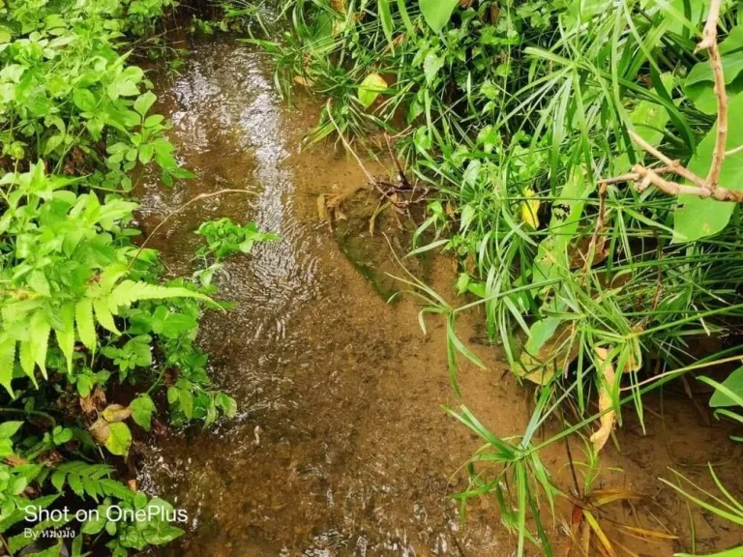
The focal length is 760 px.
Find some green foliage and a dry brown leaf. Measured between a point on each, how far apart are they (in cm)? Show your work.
Green foliage: pixel (229, 238), depth ≈ 141.1 cm
Dry brown leaf: pixel (605, 401), depth ≈ 133.4 cm
Offset across the image ≈ 72.9 cm
Depth offset = 141.1 - 133.4 = 7.7 cm
Total distance = sqrt(offset across the image^2 + depth offset^2) = sqrt(72.9^2 + 7.7^2) = 73.3 cm
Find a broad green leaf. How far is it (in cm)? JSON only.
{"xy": [646, 125], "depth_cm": 119.9}
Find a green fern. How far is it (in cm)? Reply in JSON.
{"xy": [89, 481], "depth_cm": 124.6}
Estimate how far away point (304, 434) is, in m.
1.528
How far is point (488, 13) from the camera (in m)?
1.959
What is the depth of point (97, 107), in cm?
141.5
